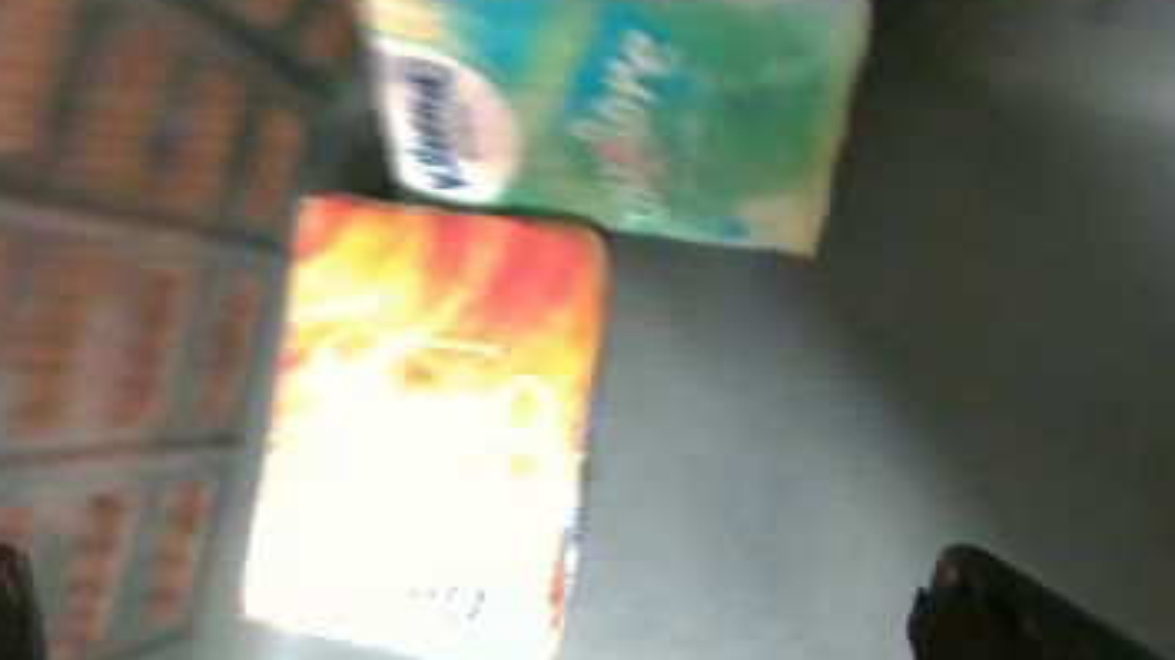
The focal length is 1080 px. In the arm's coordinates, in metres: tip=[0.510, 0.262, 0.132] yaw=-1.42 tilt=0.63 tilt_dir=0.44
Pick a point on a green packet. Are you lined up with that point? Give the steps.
Green packet: at (615, 51)
Where the gripper would land if lowered straight down: (562, 508)
Error right in the image ≈ 0.011 m
Error up in the image ≈ 0.068 m
Image right, in the arm's axes = (cos(yaw), sin(yaw)) = (cos(-1.42), sin(-1.42)) = (0.150, -0.989)
Image up, in the arm's axes = (-sin(yaw), cos(yaw)) = (0.989, 0.150)
Move = error right × image right + error up × image up = 0.011 × (0.150, -0.989) + 0.068 × (0.989, 0.150) = (0.069, -0.001) m
Target = tip + move = (0.510, 0.262) + (0.069, -0.001) = (0.579, 0.261) m
Distance to move = √(0.069² + (-0.001)²) = 0.069 m
Lined up (within 0.02 m)? 0.069 ≥ 0.02, so no
